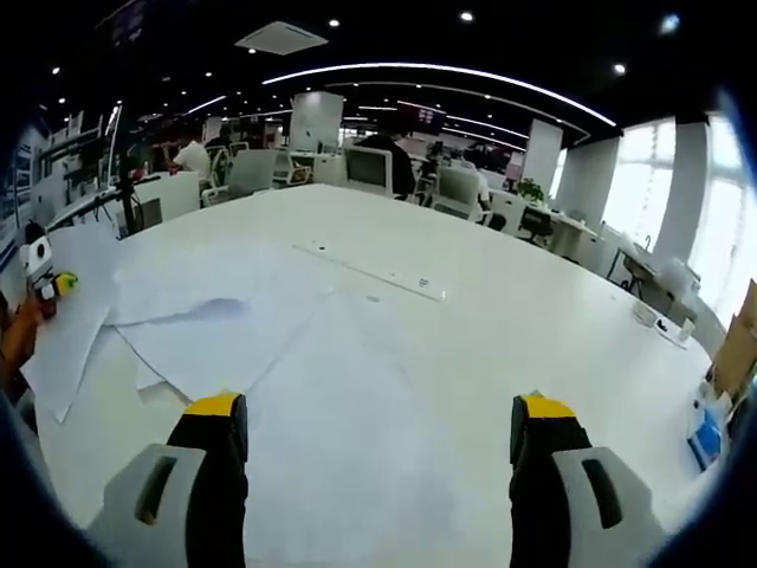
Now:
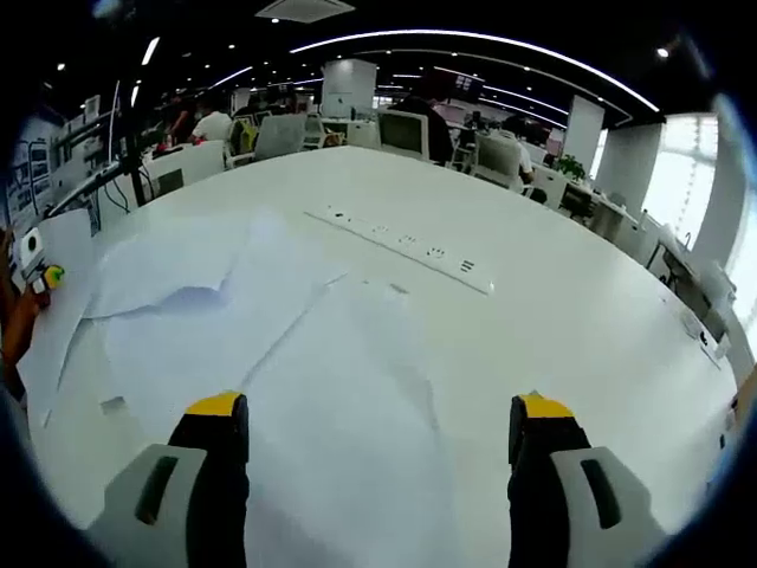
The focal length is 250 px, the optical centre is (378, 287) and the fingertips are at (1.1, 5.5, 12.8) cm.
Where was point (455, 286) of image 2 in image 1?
[421, 301]
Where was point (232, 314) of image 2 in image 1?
[242, 325]
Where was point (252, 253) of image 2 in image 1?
[255, 276]
